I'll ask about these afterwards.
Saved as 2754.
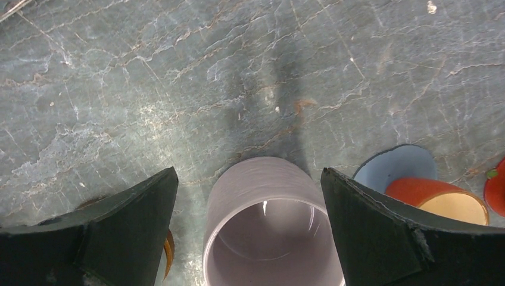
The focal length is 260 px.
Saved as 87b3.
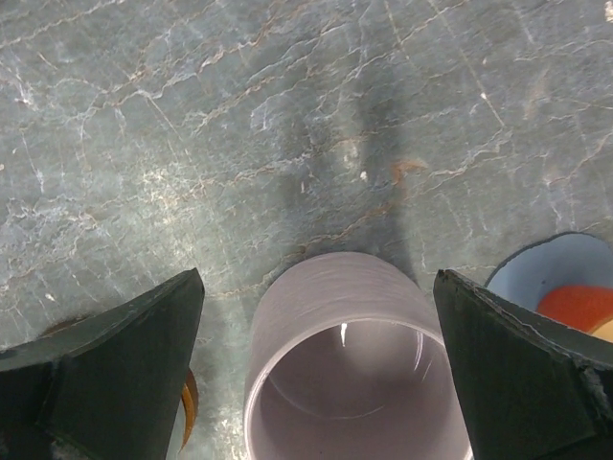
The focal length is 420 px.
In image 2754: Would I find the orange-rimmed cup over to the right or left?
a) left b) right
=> b
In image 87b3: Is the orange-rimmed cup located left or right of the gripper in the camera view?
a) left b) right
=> b
